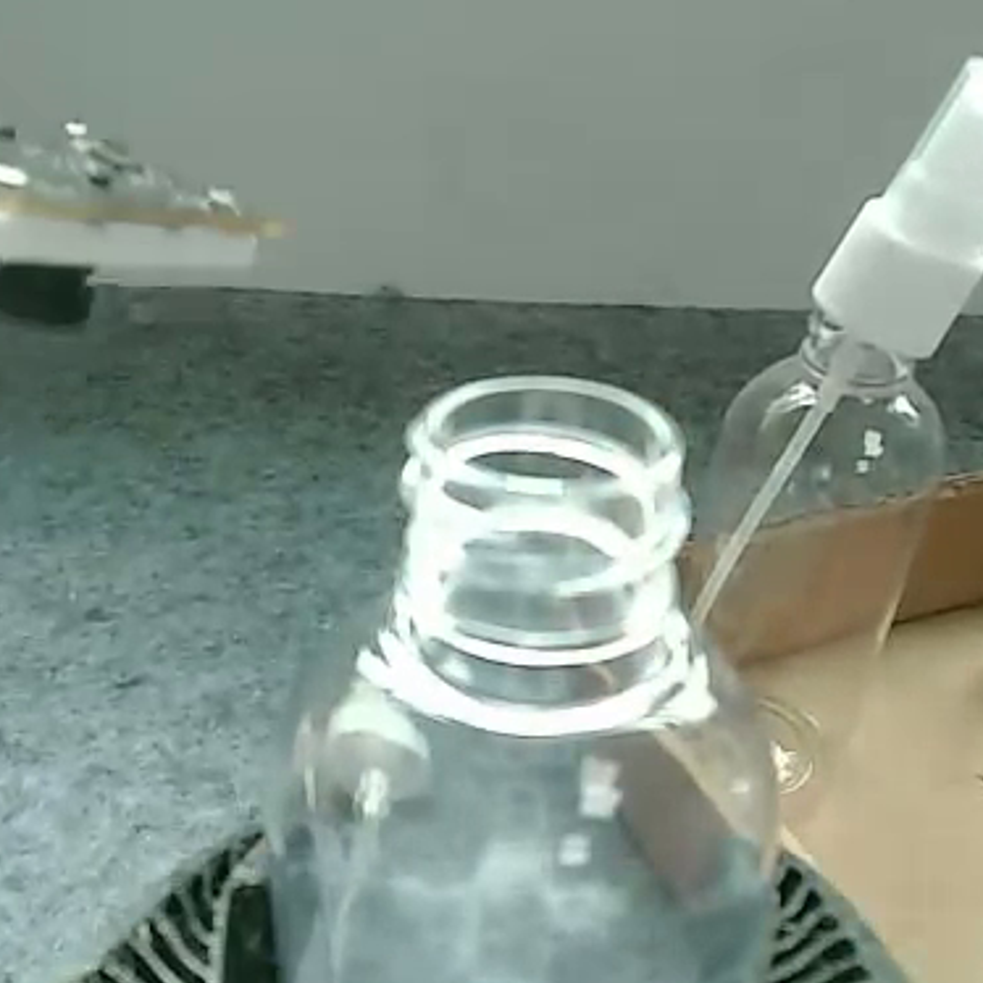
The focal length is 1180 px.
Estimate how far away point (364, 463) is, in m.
0.364
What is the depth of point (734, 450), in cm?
22.6
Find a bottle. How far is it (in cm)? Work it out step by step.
Pixel: (829, 437)
Edge pixels: (748, 387), (941, 455)
Size in the image = sqrt((941 - 748)**2 + (455 - 387)**2) = 205 px
Physical size ~ 3.6 cm
Depth = focal length * physical size / size in the image = 1180 * 3.6 / 205 = 20.7 cm
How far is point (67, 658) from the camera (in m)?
0.294
